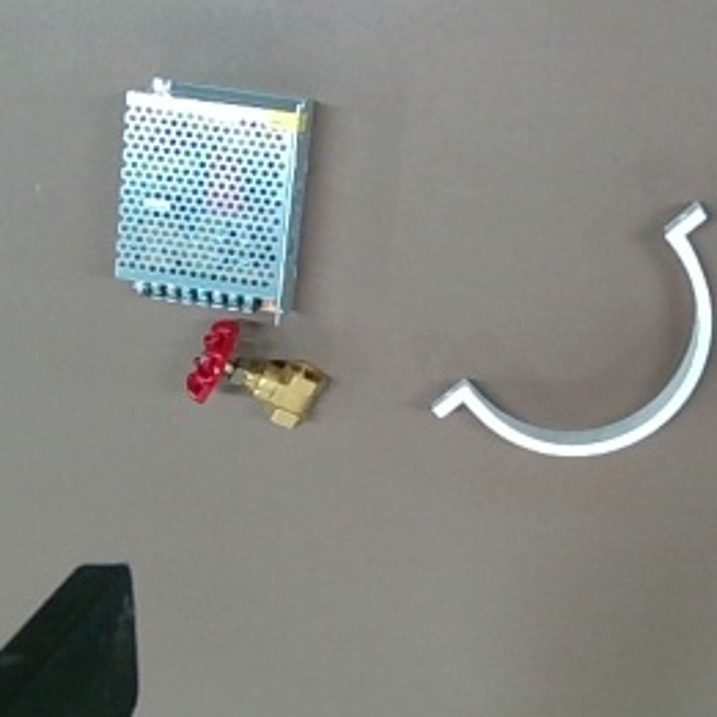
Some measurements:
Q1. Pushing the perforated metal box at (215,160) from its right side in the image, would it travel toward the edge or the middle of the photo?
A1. the edge

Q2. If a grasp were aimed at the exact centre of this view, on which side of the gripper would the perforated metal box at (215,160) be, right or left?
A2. left

